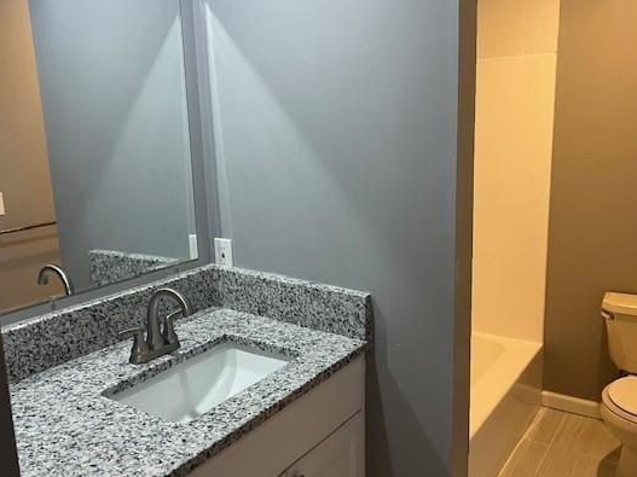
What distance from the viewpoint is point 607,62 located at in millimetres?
2542

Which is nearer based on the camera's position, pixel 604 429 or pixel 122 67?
pixel 122 67

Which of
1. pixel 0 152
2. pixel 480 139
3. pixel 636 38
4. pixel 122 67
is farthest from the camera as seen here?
pixel 480 139

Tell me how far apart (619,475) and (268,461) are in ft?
5.74

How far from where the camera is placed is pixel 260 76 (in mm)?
1760

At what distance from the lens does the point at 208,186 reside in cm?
197

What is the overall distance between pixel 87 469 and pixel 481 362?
2.13m

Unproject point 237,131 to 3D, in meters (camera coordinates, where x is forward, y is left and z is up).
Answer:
(1.86, 0.26, 0.34)

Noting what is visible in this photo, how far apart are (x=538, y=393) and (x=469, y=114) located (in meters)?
1.99

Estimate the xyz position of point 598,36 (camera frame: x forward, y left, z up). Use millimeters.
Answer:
(2543, -1257, 905)

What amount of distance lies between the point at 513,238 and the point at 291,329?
1582 mm

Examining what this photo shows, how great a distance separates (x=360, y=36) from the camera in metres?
1.56

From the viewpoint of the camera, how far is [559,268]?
9.34ft

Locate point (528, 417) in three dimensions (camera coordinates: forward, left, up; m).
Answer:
(2.85, -1.04, -0.88)

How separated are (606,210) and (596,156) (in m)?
0.26

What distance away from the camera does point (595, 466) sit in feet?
8.20

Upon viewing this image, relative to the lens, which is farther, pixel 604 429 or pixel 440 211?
pixel 604 429

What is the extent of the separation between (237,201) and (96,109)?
1.65ft

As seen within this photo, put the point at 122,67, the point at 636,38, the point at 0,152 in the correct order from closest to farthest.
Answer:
1. the point at 0,152
2. the point at 122,67
3. the point at 636,38

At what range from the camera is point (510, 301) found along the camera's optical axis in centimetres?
300

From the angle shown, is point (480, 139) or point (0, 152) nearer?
point (0, 152)

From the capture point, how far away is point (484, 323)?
10.2 feet

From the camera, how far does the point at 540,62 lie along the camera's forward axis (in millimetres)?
2689
